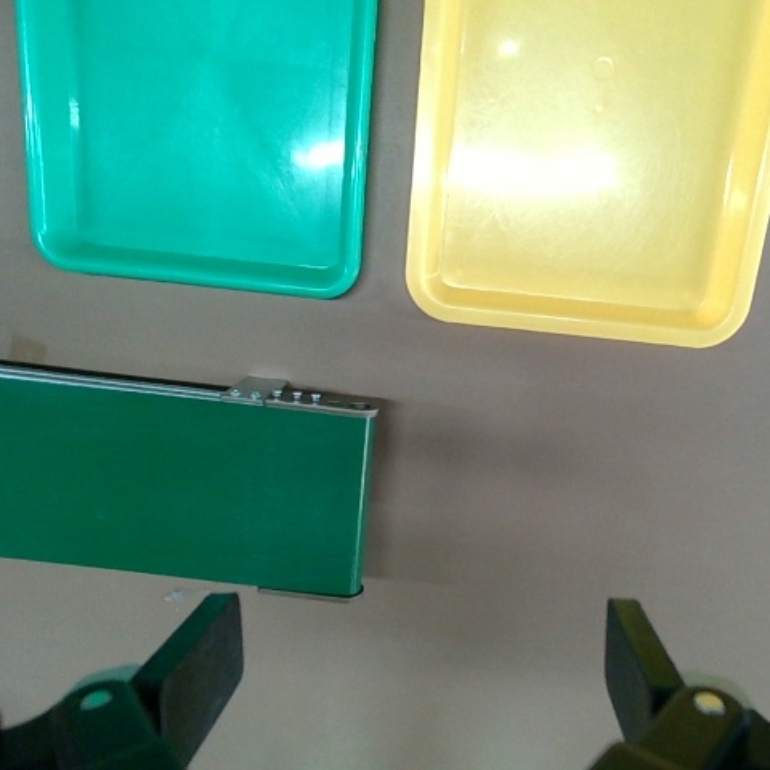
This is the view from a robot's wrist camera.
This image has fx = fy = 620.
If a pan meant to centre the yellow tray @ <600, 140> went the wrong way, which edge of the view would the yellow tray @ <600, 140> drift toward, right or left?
Right
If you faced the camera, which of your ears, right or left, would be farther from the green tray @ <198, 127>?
Left
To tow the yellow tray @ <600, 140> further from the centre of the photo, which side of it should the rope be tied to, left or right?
Right
